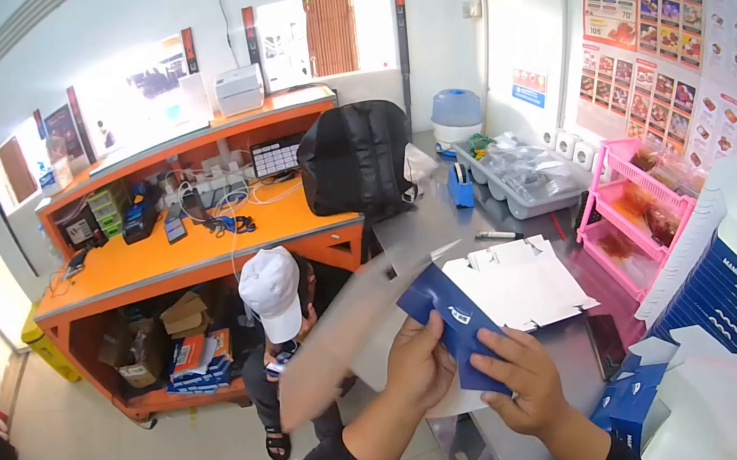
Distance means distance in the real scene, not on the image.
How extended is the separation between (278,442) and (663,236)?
159.9 cm

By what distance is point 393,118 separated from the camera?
3.356 ft

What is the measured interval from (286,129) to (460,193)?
0.800 metres

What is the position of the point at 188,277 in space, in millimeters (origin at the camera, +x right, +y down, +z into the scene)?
(-567, 141, 911)

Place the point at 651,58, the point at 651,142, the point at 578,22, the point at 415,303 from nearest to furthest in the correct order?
the point at 415,303 → the point at 651,58 → the point at 651,142 → the point at 578,22

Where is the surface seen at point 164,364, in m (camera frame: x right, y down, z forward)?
(-1.129, 0.703, 1.419)

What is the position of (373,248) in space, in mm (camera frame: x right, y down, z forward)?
(15, 58, 1053)

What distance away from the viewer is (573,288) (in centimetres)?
65.9

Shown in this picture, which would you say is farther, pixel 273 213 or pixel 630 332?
pixel 273 213

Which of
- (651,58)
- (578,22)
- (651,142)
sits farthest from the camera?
(578,22)

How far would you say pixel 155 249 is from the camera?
1046 millimetres

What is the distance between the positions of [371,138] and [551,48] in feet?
2.358

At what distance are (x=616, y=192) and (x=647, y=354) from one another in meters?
0.586

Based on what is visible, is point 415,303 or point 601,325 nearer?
point 415,303

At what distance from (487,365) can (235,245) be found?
897 mm

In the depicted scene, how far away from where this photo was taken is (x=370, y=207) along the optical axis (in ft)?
3.377

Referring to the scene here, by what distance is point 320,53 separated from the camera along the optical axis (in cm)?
258.1

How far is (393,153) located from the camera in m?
1.038

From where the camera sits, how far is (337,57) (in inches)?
103.20

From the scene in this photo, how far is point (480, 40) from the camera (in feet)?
4.159

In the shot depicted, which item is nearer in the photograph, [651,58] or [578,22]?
[651,58]

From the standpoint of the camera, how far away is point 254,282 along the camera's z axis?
0.814 m

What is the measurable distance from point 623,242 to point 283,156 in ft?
4.262
